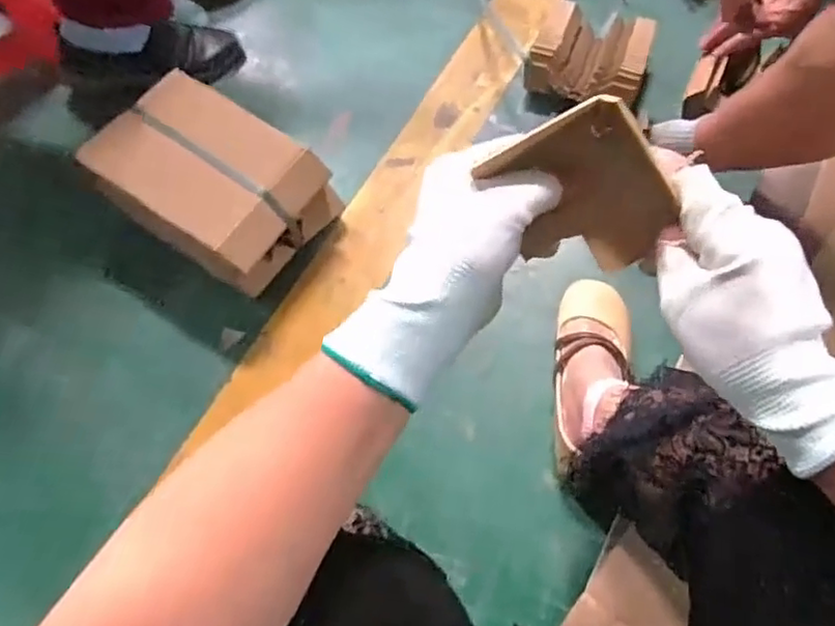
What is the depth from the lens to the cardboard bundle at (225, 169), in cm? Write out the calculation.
Opposite edges: (117, 116), (305, 245)
Actual size across the view: about 27.7 cm
Size in pixels = sqrt((305 - 117)^2 + (245 - 116)^2) = 228 px
Focal length: about 660 px
Depth = focal length * actual size / size in pixels = 660 * 27.7 / 228 = 80.2 cm
